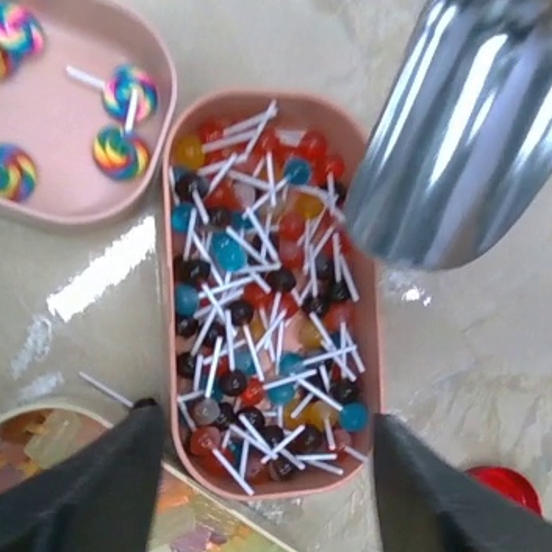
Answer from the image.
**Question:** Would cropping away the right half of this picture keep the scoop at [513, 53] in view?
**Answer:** no

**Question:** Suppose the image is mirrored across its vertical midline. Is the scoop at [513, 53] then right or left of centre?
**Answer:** left

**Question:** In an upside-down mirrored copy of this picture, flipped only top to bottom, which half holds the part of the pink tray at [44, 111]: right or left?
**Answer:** left

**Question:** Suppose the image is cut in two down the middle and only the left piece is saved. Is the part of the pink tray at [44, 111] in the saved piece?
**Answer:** yes

